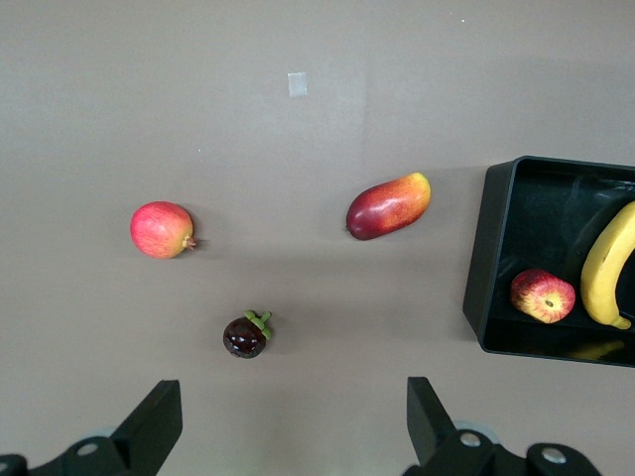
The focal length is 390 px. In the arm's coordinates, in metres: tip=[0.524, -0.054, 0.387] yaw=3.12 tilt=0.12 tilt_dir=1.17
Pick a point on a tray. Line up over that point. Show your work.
Tray: pixel (491, 258)
Spot straight below the gripper: (325, 231)
Error right in the picture: about 0.206 m
Error up in the picture: about -0.023 m
Picture right, in the arm's axes = (cos(yaw), sin(yaw)) = (cos(3.12), sin(3.12)) = (-1.000, 0.022)
Picture up, in the arm's axes = (-sin(yaw), cos(yaw)) = (-0.022, -1.000)
Move = error right * picture right + error up * picture up = 0.206 * (-1.000, 0.022) + (-0.023) * (-0.022, -1.000) = (-0.205, 0.028) m
New position = tip + move = (0.524, -0.054) + (-0.205, 0.028) = (0.319, -0.026) m
Distance to move = sqrt((-0.205)^2 + 0.028^2) = 0.207 m
Lined up before the move (within 0.02 m)? 0.207 >= 0.02, so no
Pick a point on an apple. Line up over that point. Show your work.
Apple: pixel (542, 297)
Spot straight below the gripper: (325, 231)
Error right in the picture: about 0.283 m
Error up in the picture: about -0.081 m
Picture right, in the arm's axes = (cos(yaw), sin(yaw)) = (cos(3.12), sin(3.12)) = (-1.000, 0.022)
Picture up, in the arm's axes = (-sin(yaw), cos(yaw)) = (-0.022, -1.000)
Move = error right * picture right + error up * picture up = 0.283 * (-1.000, 0.022) + (-0.081) * (-0.022, -1.000) = (-0.281, 0.087) m
New position = tip + move = (0.524, -0.054) + (-0.281, 0.087) = (0.243, 0.033) m
Distance to move = sqrt((-0.281)^2 + 0.087^2) = 0.294 m
Lined up before the move (within 0.02 m)? 0.294 >= 0.02, so no
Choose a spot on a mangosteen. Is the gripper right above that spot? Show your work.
Mangosteen: pixel (246, 335)
Spot straight below the gripper: (325, 231)
Error right in the picture: about -0.111 m
Error up in the picture: about -0.138 m
Picture right, in the arm's axes = (cos(yaw), sin(yaw)) = (cos(3.12), sin(3.12)) = (-1.000, 0.022)
Picture up, in the arm's axes = (-sin(yaw), cos(yaw)) = (-0.022, -1.000)
Move = error right * picture right + error up * picture up = -0.111 * (-1.000, 0.022) + (-0.138) * (-0.022, -1.000) = (0.114, 0.136) m
New position = tip + move = (0.524, -0.054) + (0.114, 0.136) = (0.638, 0.082) m
Distance to move = sqrt(0.114^2 + 0.136^2) = 0.177 m
Lined up (within 0.02 m)? 0.177 >= 0.02, so no
